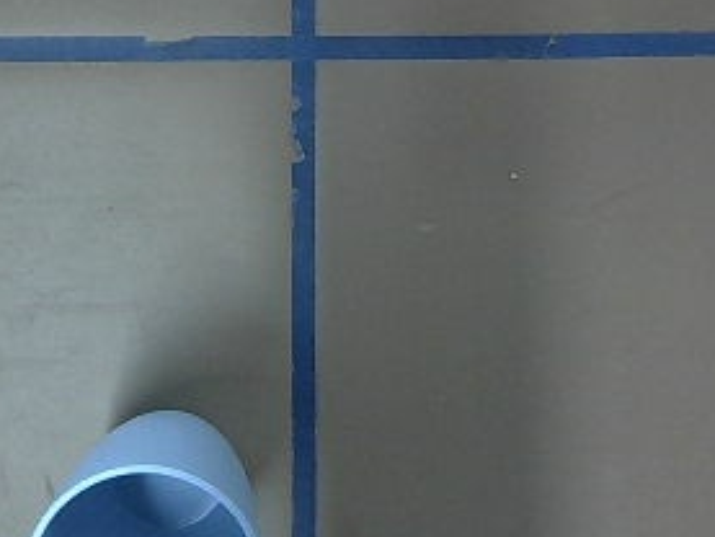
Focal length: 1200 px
How far are the spot at (354, 210) and the spot at (527, 37) from each other?
A) 0.100 m
B) 0.173 m
A) 0.100 m
How far does the spot at (354, 210) lie from the point of view of this shot?
A) 0.278 m
B) 0.157 m
C) 0.493 m
C) 0.493 m
Tell me the distance from the camera to the spot at (636, 367).
A) 0.246 m
B) 0.356 m
C) 0.515 m
D) 0.745 m
C) 0.515 m
